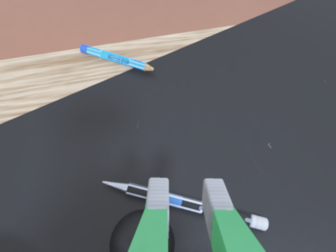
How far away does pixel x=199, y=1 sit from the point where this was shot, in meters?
1.627

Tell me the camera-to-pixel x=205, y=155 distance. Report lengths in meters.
0.228

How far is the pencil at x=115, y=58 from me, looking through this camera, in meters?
0.282

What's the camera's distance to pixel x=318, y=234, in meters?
0.194

